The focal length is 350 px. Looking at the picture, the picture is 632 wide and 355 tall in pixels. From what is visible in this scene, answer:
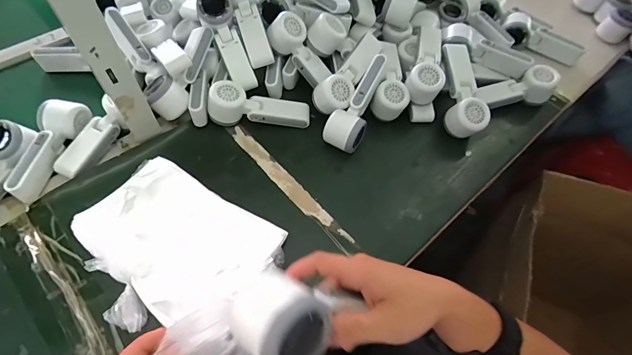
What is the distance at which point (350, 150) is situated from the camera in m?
0.57

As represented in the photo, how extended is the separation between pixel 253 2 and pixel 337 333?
1.860ft

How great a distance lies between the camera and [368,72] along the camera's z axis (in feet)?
1.87

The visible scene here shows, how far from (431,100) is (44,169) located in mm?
620

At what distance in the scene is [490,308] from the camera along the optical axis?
13.13 inches

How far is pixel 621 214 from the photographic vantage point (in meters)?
0.80

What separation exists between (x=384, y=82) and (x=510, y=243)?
47.7cm

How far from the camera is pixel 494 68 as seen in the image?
665 mm

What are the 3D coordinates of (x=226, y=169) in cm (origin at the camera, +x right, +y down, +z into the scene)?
(-14.1, -1.3, 55.5)

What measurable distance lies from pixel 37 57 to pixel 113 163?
28.2 centimetres

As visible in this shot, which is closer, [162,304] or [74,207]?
[162,304]

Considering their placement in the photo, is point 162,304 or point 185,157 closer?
point 162,304

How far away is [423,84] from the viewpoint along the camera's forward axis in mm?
584

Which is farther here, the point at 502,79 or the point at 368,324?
the point at 502,79

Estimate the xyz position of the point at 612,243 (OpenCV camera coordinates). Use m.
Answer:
(0.751, 0.167, 0.892)

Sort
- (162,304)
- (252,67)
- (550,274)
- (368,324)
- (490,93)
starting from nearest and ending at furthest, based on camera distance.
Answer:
(368,324)
(162,304)
(252,67)
(490,93)
(550,274)

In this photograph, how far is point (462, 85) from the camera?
0.60 metres

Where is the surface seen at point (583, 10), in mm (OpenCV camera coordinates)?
(615, -386, 809)

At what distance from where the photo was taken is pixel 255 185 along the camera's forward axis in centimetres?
54.6

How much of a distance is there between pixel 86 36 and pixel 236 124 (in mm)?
242

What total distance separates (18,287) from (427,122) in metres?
0.65

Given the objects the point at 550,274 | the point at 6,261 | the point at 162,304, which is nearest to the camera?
the point at 162,304

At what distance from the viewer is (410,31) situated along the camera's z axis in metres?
0.71
